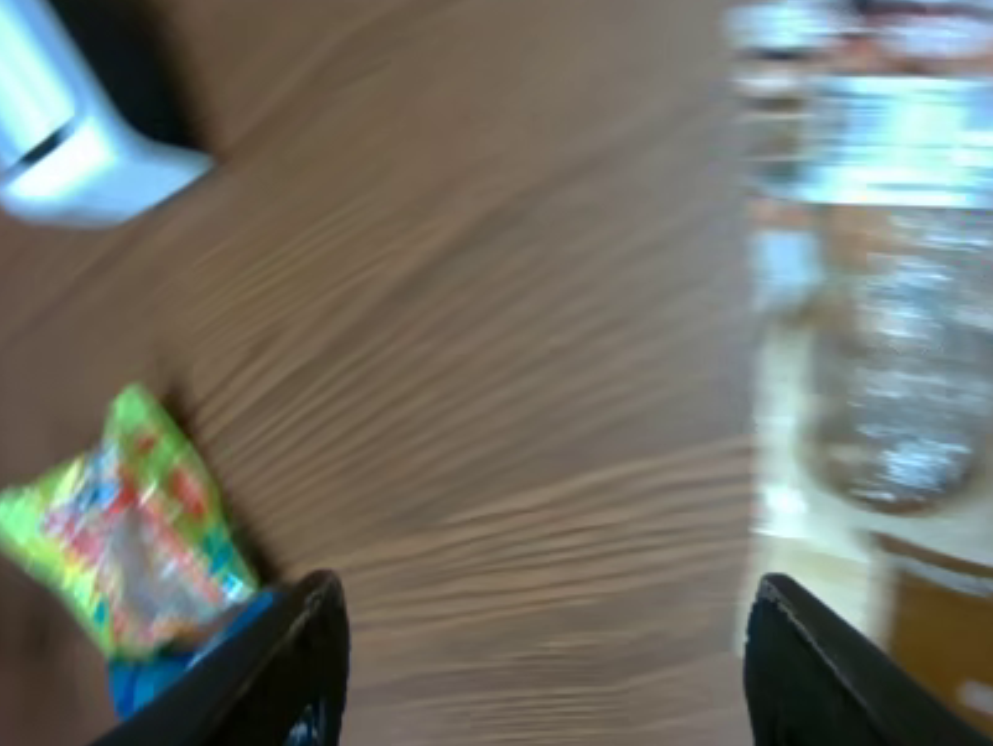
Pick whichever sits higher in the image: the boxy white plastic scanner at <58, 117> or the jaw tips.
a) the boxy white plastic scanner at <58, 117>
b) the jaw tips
a

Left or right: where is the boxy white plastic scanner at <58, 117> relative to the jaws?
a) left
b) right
a

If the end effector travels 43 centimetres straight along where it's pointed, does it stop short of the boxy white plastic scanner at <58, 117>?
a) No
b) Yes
a

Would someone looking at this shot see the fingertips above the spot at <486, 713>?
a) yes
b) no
a

